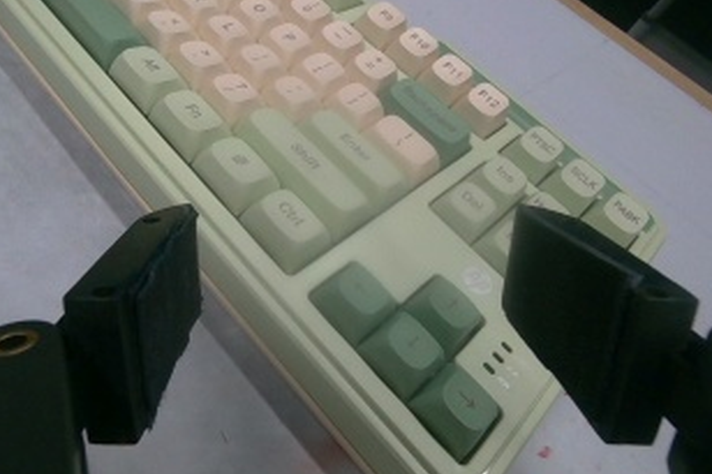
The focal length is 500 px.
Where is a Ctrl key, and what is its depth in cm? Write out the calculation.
Pixel: (285, 227)
Edges: (259, 199), (314, 258)
Size in pixels = sqrt((314 - 259)**2 + (258 - 199)**2) = 81 px
True size ~ 2.3 cm
Distance from the camera = focal length * true size / size in pixels = 500 * 2.3 / 81 = 14.2 cm
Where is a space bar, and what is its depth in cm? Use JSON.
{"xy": [98, 24], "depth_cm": 16.8}
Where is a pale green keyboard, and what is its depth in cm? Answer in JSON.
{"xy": [278, 109], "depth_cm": 17.2}
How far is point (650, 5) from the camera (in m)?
1.369
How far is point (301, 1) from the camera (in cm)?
20.4
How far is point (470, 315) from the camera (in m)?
0.142
